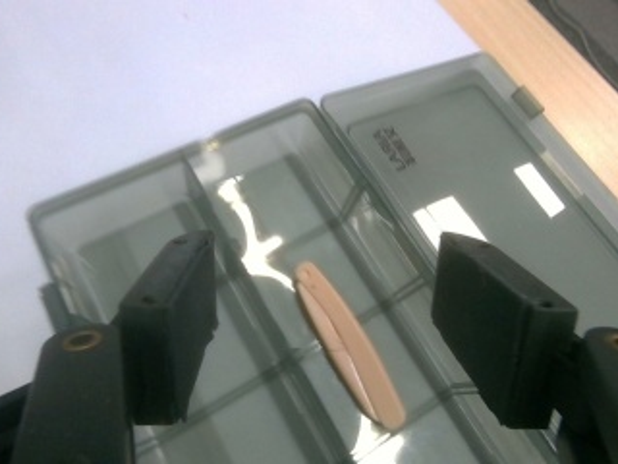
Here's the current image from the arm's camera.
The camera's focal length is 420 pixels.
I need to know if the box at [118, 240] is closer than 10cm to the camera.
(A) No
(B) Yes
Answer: A
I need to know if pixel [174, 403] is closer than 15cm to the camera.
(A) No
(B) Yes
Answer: B
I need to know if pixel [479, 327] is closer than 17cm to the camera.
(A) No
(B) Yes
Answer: B
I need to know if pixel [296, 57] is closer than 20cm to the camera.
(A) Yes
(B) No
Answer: B
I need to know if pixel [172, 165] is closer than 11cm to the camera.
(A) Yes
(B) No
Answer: B
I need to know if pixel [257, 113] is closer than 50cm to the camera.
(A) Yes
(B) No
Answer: A
